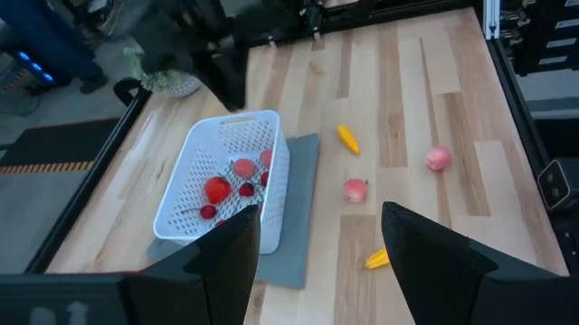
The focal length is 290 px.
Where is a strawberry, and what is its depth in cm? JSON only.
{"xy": [218, 188], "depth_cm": 44.1}
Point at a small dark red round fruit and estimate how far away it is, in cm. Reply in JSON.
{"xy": [208, 211], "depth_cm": 43.5}
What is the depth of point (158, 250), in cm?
44.5
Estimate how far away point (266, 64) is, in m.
0.653
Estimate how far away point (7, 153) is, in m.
2.595
